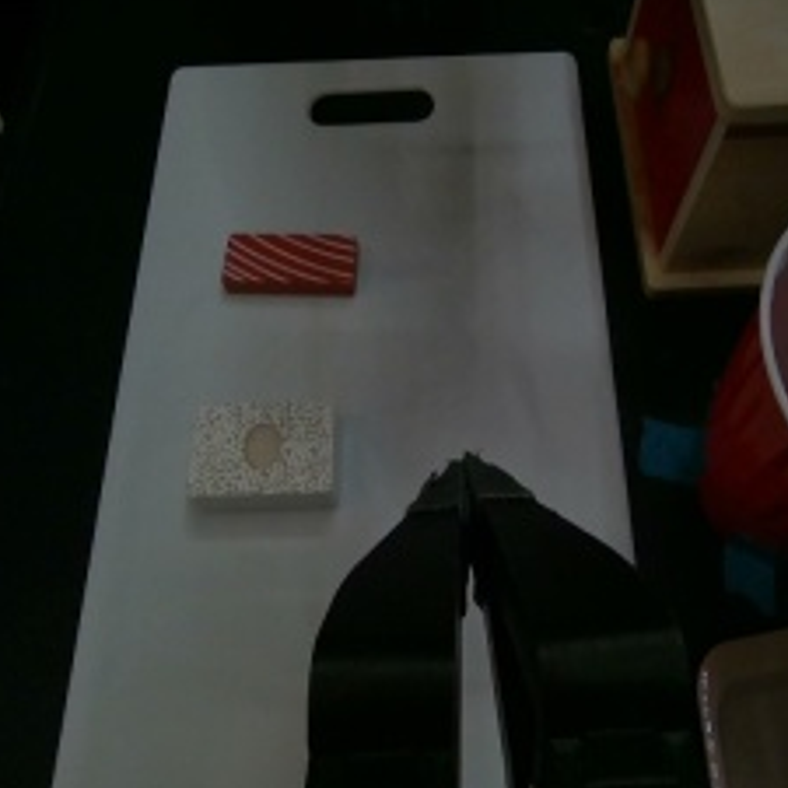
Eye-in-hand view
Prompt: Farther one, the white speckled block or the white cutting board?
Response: The white cutting board

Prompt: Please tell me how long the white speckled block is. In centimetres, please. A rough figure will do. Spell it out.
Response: Seven centimetres

